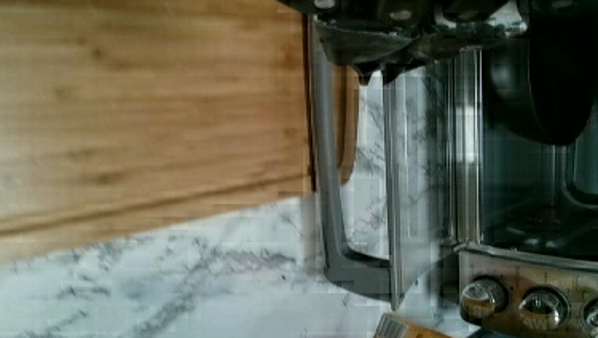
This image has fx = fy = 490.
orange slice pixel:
Orange slice not found
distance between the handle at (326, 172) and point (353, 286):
8.9 centimetres
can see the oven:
YES
